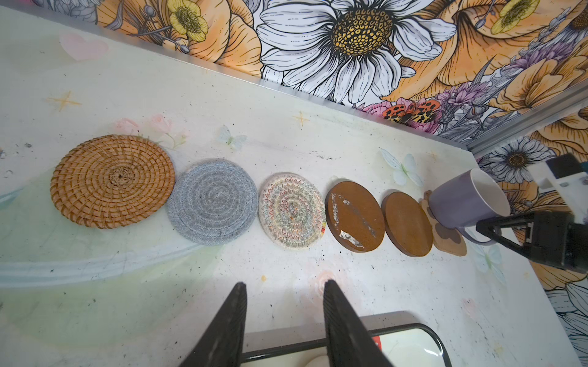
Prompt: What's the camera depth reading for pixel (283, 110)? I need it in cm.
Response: ~38.7 centimeters.

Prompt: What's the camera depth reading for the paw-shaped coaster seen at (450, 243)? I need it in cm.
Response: ~39.7 centimeters.

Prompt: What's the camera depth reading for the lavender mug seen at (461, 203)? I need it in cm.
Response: ~36.4 centimeters.

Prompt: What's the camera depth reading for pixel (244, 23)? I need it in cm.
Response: ~34.2 centimeters.

